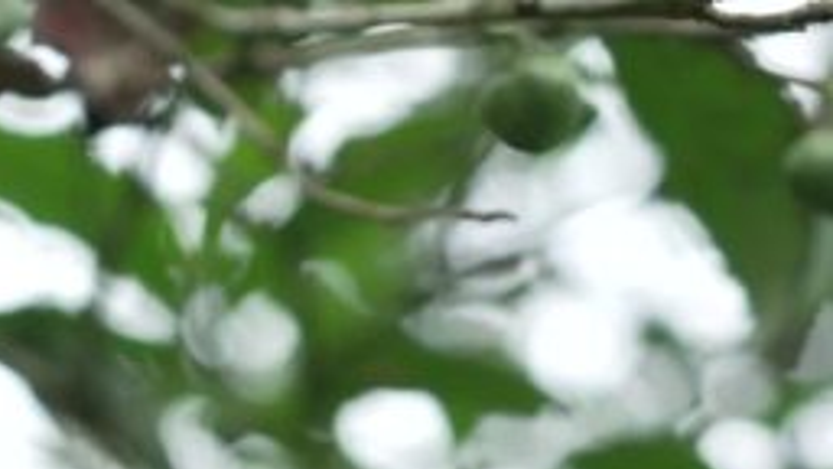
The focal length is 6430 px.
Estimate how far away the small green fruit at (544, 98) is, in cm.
211.7
